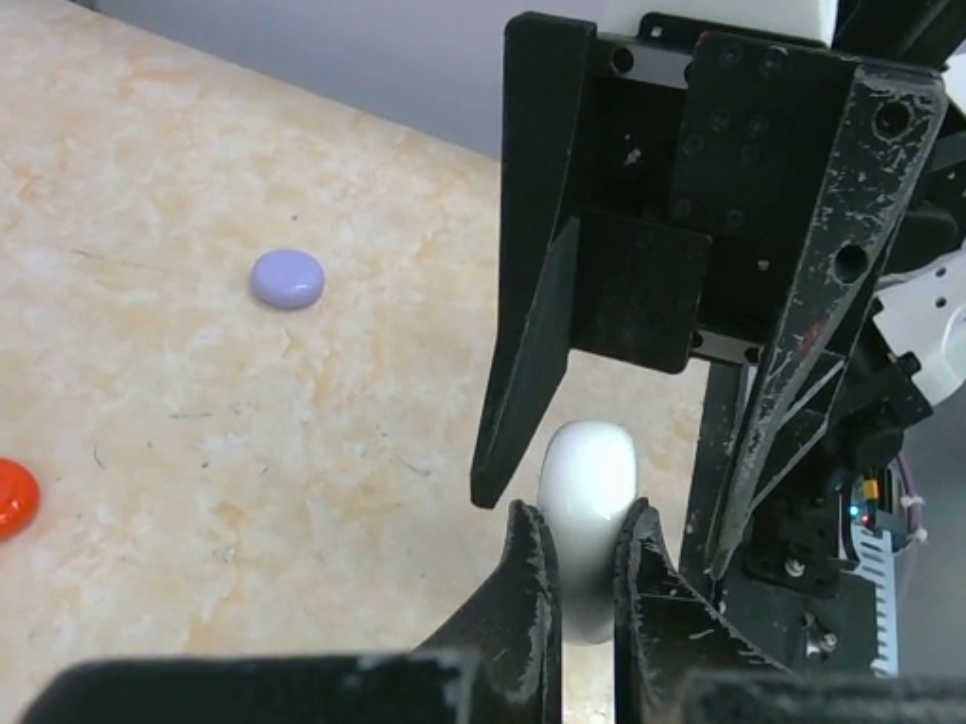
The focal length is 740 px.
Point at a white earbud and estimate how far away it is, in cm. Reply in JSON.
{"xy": [588, 475], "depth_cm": 14.3}
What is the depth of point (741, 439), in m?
0.172
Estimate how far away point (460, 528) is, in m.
0.470
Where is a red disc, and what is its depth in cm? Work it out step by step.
Position in the image: (8, 494)
Edge pixels: (8, 460), (8, 535)
Span in pixels = 535 − 460 = 75 px
Actual span ≈ 4.2 cm
Distance = focal length × actual span / span in pixels = 740 × 4.2 / 75 = 41.4 cm
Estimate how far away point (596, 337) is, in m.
0.237
